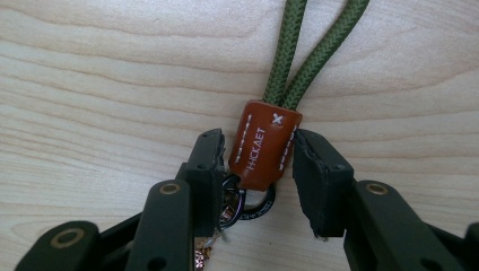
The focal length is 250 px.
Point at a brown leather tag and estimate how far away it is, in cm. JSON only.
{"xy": [270, 122], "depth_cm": 8.3}
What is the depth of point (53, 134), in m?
0.119
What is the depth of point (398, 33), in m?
0.098
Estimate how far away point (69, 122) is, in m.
0.117
